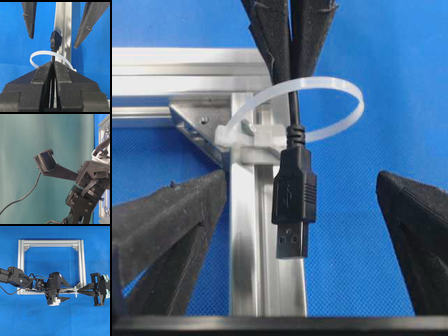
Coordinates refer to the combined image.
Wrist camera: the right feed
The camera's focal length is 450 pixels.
From the look of it, point [275, 25] is 6.5 inches from the camera.
Along the camera's viewing axis, point [204, 64] is 9.0 inches out.
From point [178, 56] to point [430, 295] it is 6.7 inches.
Measured from the camera, the farther of point [133, 33] and point [178, 56] is point [133, 33].
Between point [418, 28] and point [430, 295], the one that comes first in depth is point [430, 295].
The camera sees point [137, 42] at a depth of 10.6 inches.
